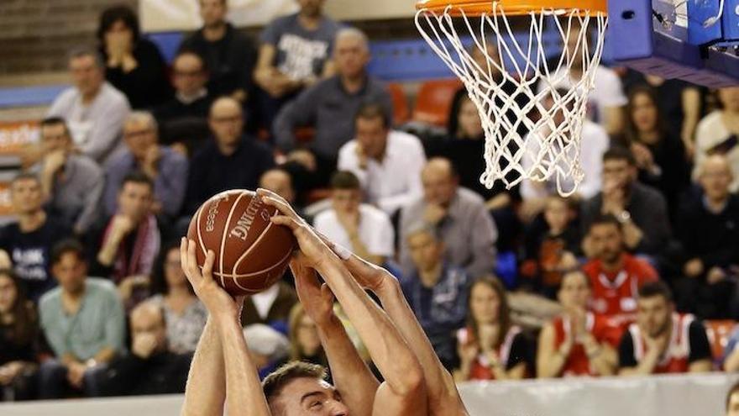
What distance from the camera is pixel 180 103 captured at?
21.2 metres

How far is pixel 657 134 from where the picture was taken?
18203mm

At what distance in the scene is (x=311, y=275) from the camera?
9797 millimetres

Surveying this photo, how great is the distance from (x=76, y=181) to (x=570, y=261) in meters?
4.57

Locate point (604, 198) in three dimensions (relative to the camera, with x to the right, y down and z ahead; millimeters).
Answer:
(1408, -55, 17312)

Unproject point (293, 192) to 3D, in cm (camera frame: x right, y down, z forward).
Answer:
(-50, -11, 1905)

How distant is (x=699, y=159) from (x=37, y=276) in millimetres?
4431

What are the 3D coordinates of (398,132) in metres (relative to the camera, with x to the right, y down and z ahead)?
(0.20, -0.51, 19.47)

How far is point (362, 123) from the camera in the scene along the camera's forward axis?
18.8 metres

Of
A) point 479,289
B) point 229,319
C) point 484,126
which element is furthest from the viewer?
point 479,289

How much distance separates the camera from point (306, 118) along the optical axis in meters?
20.4

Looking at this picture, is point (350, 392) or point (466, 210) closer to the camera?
point (350, 392)

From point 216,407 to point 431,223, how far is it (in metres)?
8.37

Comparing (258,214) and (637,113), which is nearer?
(258,214)

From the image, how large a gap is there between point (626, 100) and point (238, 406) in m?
10.6

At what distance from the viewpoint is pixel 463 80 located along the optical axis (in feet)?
34.3

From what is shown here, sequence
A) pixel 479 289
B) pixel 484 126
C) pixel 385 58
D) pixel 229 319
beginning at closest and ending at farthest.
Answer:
pixel 229 319 → pixel 484 126 → pixel 479 289 → pixel 385 58

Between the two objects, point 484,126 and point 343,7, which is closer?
point 484,126

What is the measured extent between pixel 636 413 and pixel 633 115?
5397 mm

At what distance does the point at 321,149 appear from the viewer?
1989 centimetres

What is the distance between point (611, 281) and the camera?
53.5 ft

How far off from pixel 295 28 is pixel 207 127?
108 centimetres

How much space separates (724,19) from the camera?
9445 millimetres
